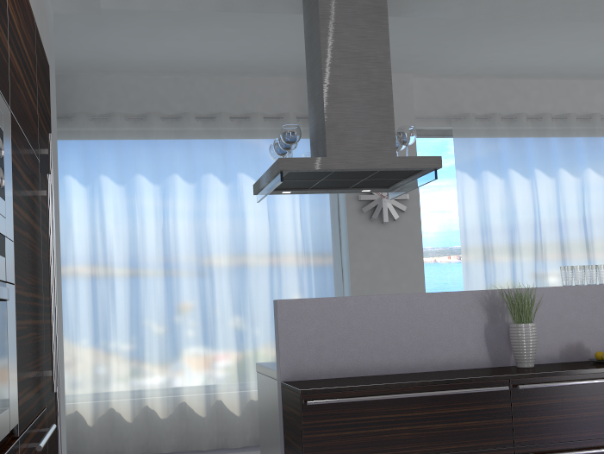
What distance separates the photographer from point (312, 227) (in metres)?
7.36

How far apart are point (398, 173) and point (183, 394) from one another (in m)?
3.31

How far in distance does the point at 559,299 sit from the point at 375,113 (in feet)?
5.06

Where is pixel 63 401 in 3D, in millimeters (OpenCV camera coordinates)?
(-1431, 1046, 4500)

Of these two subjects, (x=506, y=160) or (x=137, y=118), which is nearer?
(x=137, y=118)

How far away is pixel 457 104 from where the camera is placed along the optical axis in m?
7.89

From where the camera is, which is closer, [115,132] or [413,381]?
[413,381]

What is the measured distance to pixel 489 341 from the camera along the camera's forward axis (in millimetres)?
4427

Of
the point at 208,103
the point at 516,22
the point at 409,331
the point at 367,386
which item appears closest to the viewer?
the point at 367,386

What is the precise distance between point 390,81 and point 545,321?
1.68 metres

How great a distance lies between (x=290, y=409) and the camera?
153 inches

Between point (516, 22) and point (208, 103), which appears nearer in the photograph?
point (516, 22)

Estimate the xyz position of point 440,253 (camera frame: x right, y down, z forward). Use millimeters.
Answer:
(1407, 269, 7804)

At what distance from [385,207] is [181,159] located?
1991mm

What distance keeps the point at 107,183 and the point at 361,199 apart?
238cm

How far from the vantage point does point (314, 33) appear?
15.1 ft

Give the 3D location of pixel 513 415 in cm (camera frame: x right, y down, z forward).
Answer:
(108, 96, 390)

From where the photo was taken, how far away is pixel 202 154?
719 cm

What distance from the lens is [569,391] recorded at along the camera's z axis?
3988 millimetres

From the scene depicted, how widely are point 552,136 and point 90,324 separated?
4967 millimetres

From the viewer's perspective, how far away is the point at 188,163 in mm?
7093

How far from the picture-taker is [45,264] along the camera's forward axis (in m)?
3.19

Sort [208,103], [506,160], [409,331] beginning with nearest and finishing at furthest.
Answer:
1. [409,331]
2. [208,103]
3. [506,160]
